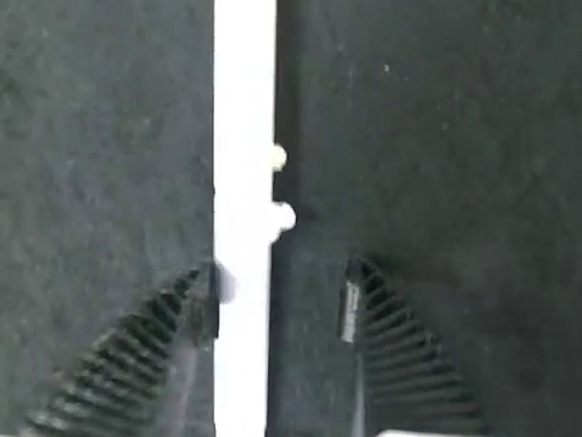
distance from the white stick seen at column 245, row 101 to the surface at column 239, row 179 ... 1.7 cm
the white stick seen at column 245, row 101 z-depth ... 11.4 cm
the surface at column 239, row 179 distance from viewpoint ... 11.8 cm
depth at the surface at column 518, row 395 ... 13.9 cm
